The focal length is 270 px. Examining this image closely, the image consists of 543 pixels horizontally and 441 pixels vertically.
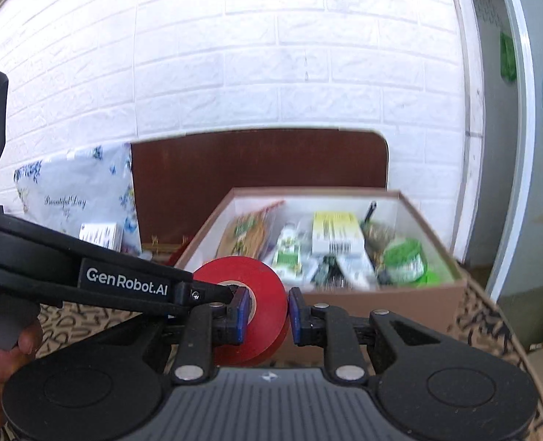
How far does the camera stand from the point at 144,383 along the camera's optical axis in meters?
0.048

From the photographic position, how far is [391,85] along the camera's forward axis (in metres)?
0.435

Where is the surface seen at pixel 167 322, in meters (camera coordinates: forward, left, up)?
(0.085, 0.036, -0.035)

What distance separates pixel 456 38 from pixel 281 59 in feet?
1.256

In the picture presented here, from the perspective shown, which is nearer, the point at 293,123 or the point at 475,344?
the point at 475,344

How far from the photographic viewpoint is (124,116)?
48.6cm

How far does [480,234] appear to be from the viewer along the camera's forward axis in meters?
1.111

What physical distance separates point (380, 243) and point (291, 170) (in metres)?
0.200

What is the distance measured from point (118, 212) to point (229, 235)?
0.298 metres

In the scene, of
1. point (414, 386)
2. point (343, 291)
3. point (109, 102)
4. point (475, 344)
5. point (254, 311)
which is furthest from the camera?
point (109, 102)

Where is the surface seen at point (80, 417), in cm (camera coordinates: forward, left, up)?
(3.3, 3.8, -3.8)

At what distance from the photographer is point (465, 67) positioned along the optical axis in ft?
1.283

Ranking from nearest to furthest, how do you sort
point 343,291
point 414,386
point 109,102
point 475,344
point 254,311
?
point 414,386
point 254,311
point 343,291
point 475,344
point 109,102

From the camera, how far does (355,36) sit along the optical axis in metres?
0.408

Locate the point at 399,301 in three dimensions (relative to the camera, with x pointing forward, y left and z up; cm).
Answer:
(22.0, -11.6, -7.2)

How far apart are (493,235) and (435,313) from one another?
4.318 feet

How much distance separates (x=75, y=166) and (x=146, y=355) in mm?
624

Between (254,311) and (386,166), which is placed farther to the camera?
(386,166)

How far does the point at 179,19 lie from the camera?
0.411m

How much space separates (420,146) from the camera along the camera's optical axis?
0.469 m

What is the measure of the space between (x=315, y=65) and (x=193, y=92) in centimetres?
23.3

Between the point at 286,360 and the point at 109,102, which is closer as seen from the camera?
the point at 286,360

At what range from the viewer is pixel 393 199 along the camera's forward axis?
437mm
